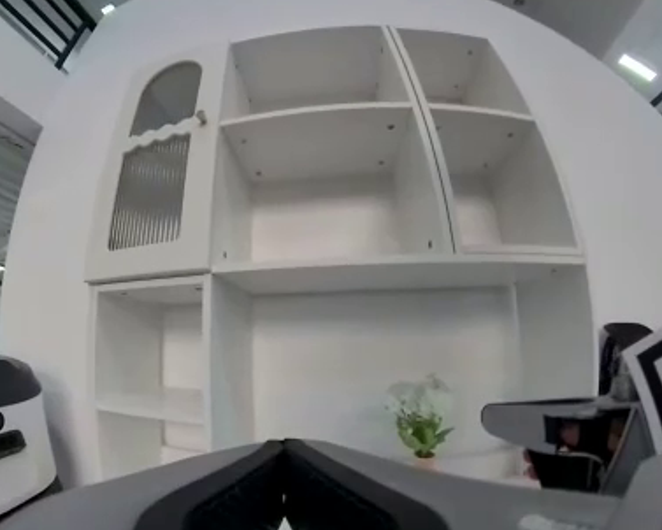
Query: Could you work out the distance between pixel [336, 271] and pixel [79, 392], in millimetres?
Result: About 924 millimetres, straight-line.
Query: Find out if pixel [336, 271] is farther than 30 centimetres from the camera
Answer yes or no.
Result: yes
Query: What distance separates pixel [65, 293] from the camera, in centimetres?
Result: 66.7 centimetres, roughly.
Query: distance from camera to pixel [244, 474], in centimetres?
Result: Its depth is about 6.6 centimetres.
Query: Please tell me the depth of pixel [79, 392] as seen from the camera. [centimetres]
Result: Looks like 57.0 centimetres.
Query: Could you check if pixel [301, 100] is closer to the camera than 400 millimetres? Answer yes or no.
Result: no
